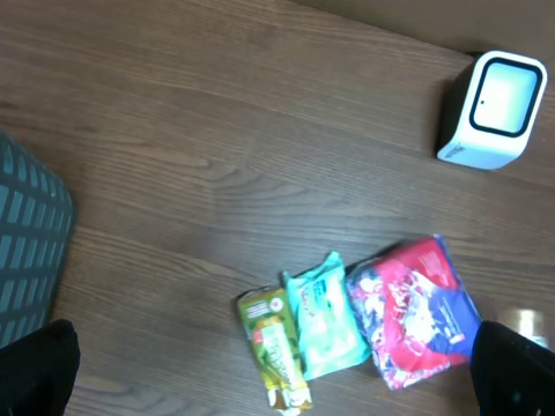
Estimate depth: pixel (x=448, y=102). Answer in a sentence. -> Pixel (x=448, y=102) is at a depth of 513 mm.
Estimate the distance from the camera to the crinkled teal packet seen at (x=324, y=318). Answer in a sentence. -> The estimated depth of the crinkled teal packet seen at (x=324, y=318) from the camera is 436 mm.
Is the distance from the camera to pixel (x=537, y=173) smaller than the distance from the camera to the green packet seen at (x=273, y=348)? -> No
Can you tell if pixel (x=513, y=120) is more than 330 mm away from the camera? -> Yes
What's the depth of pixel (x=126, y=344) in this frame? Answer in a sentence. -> As far as I can tell, pixel (x=126, y=344) is 435 mm from the camera.
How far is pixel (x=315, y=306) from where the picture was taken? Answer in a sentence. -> Pixel (x=315, y=306) lies at roughly 436 mm from the camera.
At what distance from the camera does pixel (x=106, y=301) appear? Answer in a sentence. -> In this image, the depth of pixel (x=106, y=301) is roughly 440 mm.
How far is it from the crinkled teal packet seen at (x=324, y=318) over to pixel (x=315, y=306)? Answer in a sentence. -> The 3D distance between the crinkled teal packet seen at (x=324, y=318) and pixel (x=315, y=306) comes to 17 mm.
